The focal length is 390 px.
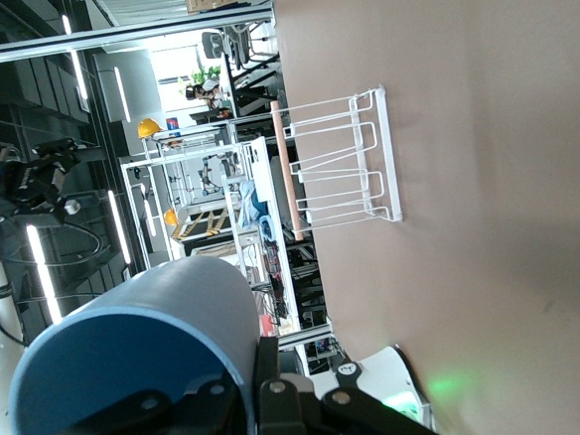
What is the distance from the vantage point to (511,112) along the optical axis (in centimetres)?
37.9

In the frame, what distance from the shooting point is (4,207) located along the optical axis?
0.516 m

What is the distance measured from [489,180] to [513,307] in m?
0.147

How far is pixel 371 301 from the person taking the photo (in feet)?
3.041

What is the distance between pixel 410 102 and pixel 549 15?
24.3 cm

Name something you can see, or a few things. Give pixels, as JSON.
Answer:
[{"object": "cup holder", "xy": [344, 160]}]

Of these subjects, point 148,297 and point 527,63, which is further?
point 527,63

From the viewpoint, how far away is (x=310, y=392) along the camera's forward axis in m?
0.123

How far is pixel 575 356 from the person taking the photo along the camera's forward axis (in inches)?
14.49

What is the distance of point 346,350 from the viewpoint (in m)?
1.297

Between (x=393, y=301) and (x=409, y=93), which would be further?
(x=393, y=301)

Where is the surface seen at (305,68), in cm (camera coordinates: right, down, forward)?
(4.2, -40.8, 104.8)

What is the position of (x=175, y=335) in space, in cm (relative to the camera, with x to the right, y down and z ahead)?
(-6.0, 6.2, 20.0)

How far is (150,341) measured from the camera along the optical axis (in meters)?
0.190

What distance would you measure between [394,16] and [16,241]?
64.4 cm

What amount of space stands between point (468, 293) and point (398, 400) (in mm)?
316

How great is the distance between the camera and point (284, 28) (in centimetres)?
117.3

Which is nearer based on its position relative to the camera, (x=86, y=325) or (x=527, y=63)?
(x=86, y=325)
